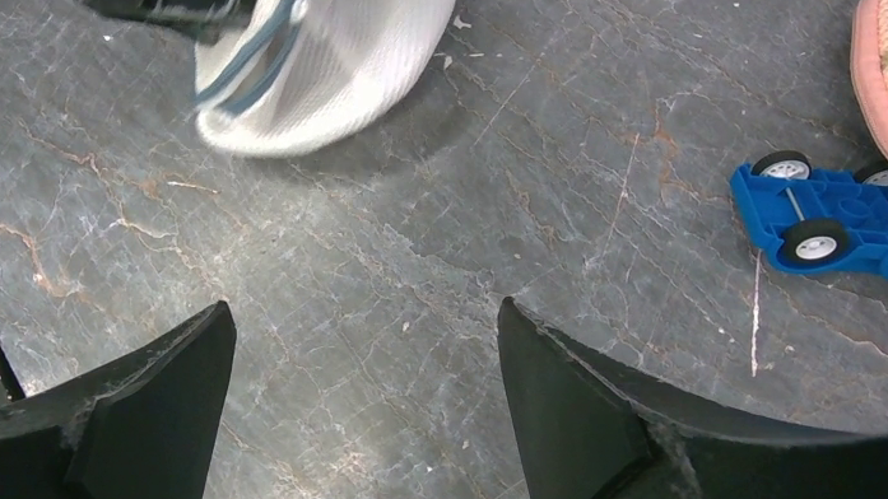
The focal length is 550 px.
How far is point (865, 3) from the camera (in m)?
0.266
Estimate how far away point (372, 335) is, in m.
0.317
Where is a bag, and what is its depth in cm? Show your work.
Position in the image: (303, 75)
Opposite edges: (196, 50), (433, 50)
Size in pixels = 433 - 196 = 237 px
Actual size ≈ 11.7 cm
Depth = focal length · actual size / size in pixels = 550 · 11.7 / 237 = 27.2 cm
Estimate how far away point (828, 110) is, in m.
0.298
